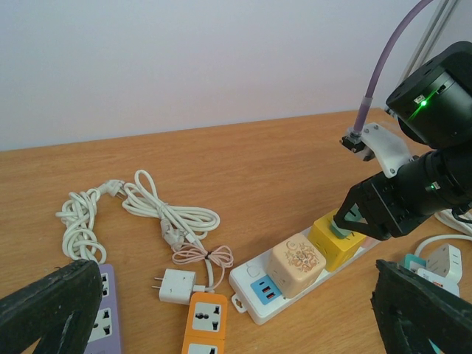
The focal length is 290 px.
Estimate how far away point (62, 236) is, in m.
0.457
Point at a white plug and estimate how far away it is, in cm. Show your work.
Pixel: (443, 262)
Opposite edges: (431, 254), (461, 268)
Size in the image = √((461 − 431)² + (268 − 254)²) = 33 px
Physical size ≈ 4.9 cm
Distance from the camera = focal length × physical size ÷ size in the image = 290 × 4.9 ÷ 33 = 43.1 cm
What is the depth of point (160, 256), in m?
0.450
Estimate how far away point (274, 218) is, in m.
0.529
